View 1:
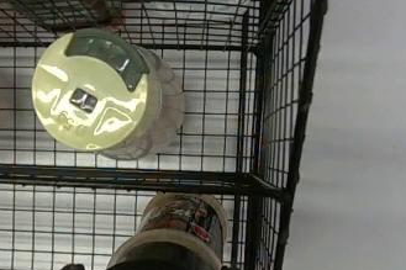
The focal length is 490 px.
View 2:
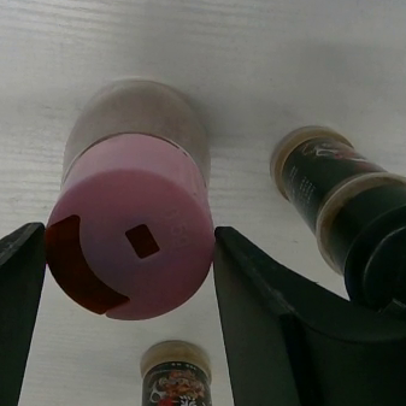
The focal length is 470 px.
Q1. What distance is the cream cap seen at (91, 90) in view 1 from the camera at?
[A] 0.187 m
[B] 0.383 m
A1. A

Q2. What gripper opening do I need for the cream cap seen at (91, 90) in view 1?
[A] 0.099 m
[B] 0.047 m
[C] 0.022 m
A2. B

